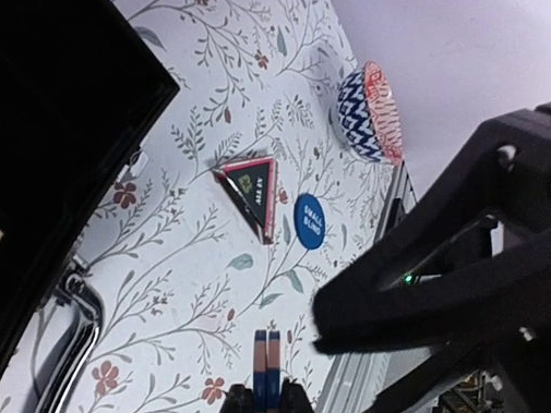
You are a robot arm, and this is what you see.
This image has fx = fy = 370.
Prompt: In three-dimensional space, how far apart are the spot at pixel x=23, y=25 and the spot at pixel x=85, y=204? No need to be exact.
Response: Approx. 8 centimetres

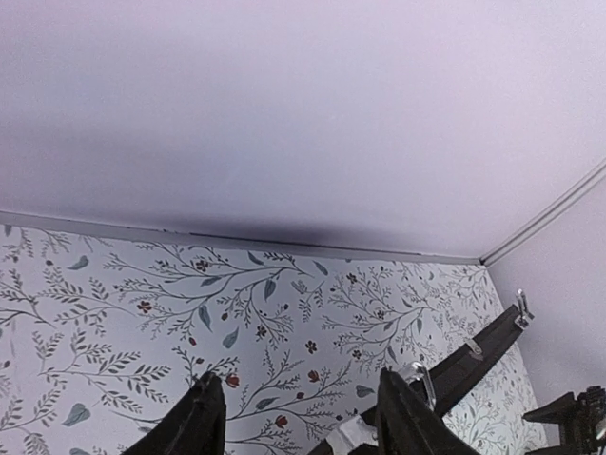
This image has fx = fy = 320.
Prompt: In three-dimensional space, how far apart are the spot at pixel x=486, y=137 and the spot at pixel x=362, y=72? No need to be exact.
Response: Approx. 23 centimetres

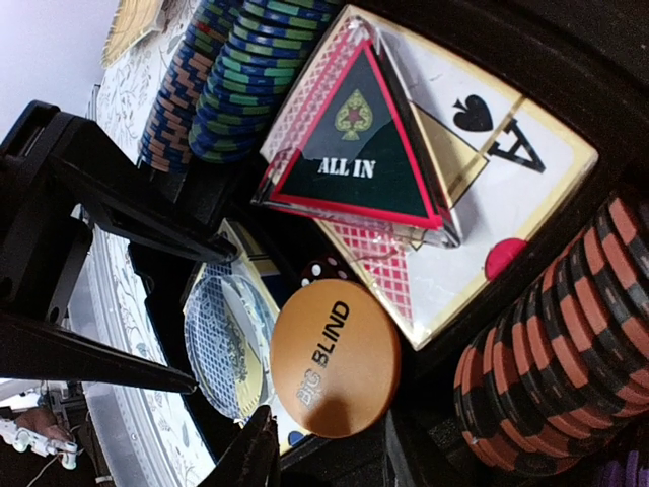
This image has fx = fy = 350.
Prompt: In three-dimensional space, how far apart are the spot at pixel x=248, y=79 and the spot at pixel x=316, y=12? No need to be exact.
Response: Approx. 3 centimetres

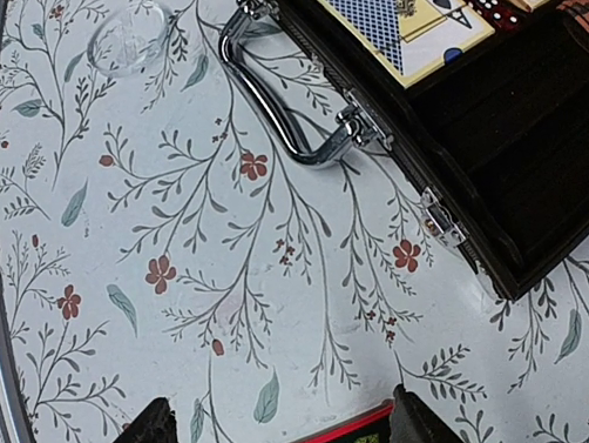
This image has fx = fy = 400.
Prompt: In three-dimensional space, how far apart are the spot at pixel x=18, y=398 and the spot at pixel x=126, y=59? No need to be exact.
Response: Approx. 23 centimetres

